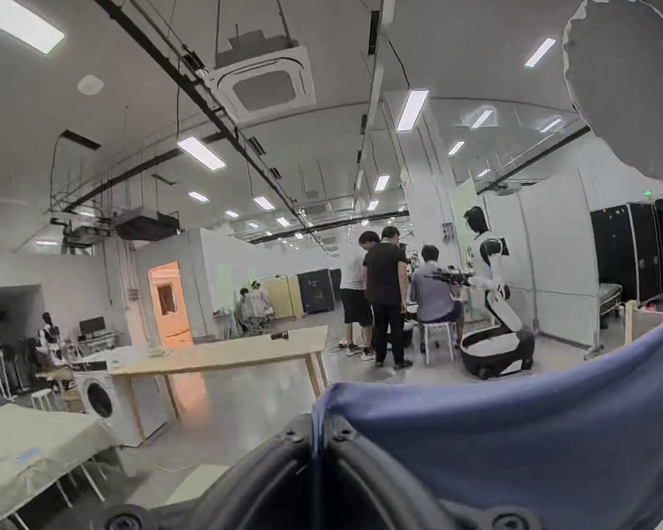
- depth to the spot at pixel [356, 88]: 5.13 m
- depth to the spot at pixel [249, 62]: 2.08 m
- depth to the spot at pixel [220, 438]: 1.83 m
